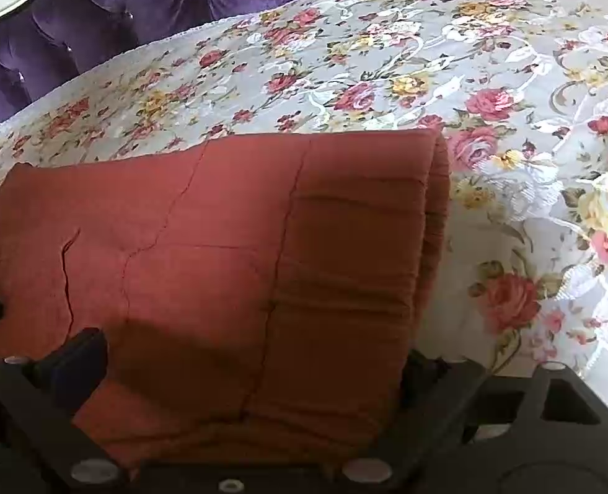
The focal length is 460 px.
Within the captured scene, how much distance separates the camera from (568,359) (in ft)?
0.420

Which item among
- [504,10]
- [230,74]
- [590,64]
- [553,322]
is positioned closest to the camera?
[553,322]

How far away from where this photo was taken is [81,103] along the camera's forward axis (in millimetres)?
436

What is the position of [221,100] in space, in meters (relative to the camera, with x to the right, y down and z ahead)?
(-0.057, -0.105, 0.317)

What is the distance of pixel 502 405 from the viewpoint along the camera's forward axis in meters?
0.086

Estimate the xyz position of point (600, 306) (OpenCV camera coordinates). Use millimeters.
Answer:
(101, 21, 133)

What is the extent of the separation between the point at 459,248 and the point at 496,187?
0.034m

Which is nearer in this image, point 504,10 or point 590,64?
point 590,64

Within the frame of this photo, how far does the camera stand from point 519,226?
0.165m

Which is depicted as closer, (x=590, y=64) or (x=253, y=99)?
(x=590, y=64)

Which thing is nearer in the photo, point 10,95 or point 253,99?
point 253,99

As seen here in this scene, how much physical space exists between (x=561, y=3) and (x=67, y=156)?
407mm

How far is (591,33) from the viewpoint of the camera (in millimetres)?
217

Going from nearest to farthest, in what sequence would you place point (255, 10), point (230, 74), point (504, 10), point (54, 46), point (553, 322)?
point (553, 322) < point (504, 10) < point (230, 74) < point (255, 10) < point (54, 46)

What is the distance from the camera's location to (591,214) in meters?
0.154

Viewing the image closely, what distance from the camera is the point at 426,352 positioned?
0.487 feet

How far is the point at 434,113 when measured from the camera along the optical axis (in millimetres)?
222

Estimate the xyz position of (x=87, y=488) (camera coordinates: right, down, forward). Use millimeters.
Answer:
(-27, 32, 50)

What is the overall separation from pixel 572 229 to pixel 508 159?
46 mm

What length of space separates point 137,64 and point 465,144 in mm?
373

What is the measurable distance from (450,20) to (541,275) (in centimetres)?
21.0

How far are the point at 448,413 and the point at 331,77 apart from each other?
24.7cm

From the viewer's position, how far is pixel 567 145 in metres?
0.177
